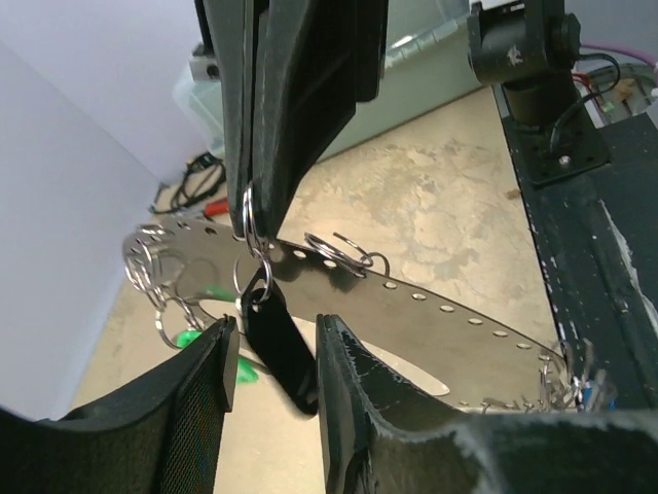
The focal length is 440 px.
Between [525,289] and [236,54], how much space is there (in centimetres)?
36.3

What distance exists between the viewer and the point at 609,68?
1.622ft

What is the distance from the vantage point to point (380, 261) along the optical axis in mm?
518

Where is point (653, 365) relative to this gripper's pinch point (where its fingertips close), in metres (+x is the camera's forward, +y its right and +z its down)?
(0.172, 0.244, 0.058)

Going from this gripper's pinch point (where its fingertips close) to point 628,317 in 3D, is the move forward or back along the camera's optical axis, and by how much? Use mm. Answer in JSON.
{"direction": "forward", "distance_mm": 198}

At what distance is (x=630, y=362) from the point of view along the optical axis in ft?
1.079

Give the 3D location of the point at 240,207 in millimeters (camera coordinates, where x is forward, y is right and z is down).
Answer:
(120, -24, -11)

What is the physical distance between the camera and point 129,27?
750 mm

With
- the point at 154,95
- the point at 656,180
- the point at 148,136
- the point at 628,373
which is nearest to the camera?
the point at 628,373

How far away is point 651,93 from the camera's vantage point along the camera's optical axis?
449mm

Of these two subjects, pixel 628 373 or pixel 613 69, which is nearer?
pixel 628 373

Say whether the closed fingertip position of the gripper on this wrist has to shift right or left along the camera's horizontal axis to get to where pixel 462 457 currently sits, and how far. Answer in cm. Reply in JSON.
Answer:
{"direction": "right", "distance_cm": 2.8}

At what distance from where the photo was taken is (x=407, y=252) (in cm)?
50.3

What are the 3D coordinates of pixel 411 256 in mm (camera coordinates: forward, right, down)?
(497, 91, 11)

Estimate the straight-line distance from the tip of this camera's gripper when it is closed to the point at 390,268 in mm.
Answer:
367

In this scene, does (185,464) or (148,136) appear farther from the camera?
(148,136)

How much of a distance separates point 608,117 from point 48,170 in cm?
87.2

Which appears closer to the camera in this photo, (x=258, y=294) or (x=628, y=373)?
(x=258, y=294)

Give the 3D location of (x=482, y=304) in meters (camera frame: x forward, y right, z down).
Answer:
(0.421, 0.143, 0.054)

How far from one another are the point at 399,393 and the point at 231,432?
45.2 centimetres

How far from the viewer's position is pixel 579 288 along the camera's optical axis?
37.9 centimetres

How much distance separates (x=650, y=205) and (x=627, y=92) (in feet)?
0.495

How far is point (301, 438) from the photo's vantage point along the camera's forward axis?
17.06 inches

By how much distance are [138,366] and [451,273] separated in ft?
1.574

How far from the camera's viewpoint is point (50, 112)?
2.715ft

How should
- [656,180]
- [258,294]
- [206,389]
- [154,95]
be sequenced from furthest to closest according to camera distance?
1. [154,95]
2. [656,180]
3. [258,294]
4. [206,389]

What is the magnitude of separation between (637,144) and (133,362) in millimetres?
689
